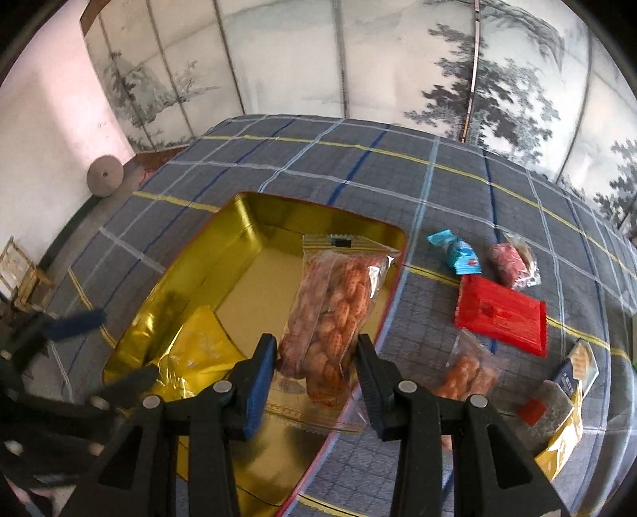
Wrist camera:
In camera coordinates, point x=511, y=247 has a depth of 19.3 cm.
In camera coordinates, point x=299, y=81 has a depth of 78.5 cm.
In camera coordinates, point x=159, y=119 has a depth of 116.3 cm.
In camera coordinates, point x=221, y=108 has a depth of 98.9 cm.
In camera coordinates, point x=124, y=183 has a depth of 191.5 cm.
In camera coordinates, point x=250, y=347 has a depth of 19.5 cm.
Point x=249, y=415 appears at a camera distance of 6.8 cm.
